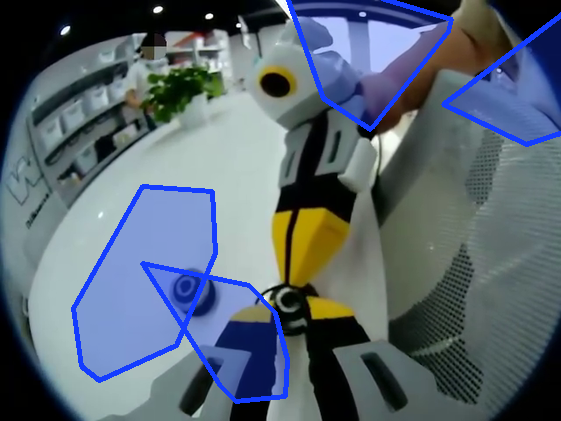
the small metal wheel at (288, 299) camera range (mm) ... 128
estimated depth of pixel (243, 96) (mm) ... 1100
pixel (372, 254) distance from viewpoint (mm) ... 161
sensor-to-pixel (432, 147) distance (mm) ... 144
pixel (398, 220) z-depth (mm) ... 207
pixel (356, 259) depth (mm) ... 161
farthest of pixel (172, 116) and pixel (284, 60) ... pixel (172, 116)
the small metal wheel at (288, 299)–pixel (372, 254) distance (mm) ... 90
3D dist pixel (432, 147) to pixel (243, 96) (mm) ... 1315
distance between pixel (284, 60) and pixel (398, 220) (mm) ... 213
